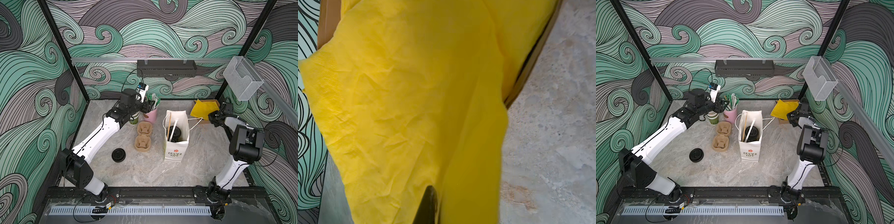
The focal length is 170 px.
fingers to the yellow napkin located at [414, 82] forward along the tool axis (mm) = 81
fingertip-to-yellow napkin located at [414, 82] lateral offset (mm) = 21 to the left
